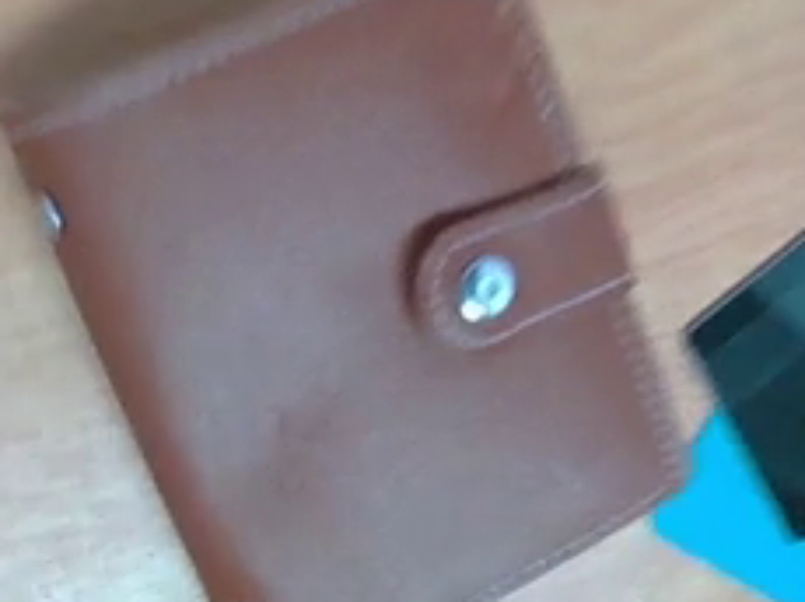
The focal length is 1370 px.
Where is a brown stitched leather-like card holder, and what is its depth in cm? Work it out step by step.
Location: (344, 257)
Opposite edges: (112, 386), (600, 175)
Size in pixels = √((600 − 112)² + (386 − 175)²) = 532 px
Real size ≈ 8.3 cm
Distance = focal length × real size / size in pixels = 1370 × 8.3 / 532 = 21.4 cm
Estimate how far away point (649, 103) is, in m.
0.239
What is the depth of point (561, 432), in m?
0.228
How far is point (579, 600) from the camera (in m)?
0.254
